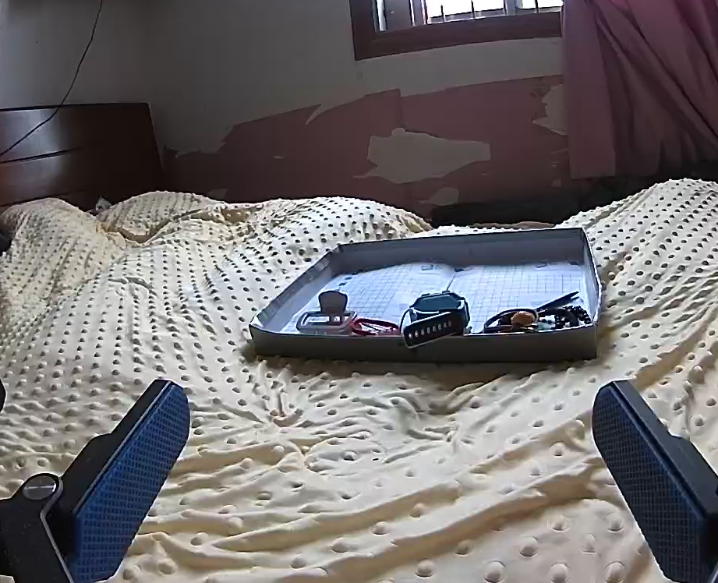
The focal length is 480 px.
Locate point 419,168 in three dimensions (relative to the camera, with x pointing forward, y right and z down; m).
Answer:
(1.416, 0.181, -0.371)

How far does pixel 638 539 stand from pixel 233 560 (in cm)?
19.7

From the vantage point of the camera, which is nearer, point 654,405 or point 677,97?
point 654,405

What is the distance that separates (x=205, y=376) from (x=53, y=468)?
0.169m

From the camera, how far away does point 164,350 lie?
449mm

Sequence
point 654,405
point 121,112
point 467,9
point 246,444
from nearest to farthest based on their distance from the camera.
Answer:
1. point 654,405
2. point 246,444
3. point 467,9
4. point 121,112

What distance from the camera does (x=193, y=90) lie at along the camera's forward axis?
161.8cm

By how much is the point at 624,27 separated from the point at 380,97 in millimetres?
764

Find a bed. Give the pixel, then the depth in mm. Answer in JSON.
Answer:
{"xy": [461, 503], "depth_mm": 233}

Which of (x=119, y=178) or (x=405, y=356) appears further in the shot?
(x=119, y=178)

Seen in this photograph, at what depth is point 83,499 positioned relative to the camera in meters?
0.069

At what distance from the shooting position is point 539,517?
21.3 centimetres

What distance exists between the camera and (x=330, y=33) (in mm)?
1381

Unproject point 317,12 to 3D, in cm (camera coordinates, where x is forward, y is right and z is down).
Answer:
(137.0, -14.6, -90.4)

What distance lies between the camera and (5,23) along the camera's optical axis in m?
1.037

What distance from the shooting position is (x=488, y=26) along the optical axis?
120.5 cm

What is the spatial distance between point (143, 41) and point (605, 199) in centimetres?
174.7

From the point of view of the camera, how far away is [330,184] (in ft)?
5.057
